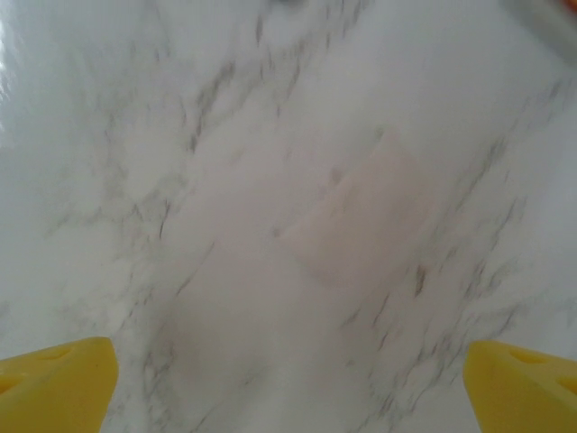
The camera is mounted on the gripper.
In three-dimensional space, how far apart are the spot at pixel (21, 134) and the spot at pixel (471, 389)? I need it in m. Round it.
Best guess: 0.14 m.
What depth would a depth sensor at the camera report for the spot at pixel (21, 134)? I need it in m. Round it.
The camera is 0.10 m from the spot at pixel (21, 134).
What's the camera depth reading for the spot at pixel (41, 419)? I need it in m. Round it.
That's 0.07 m.
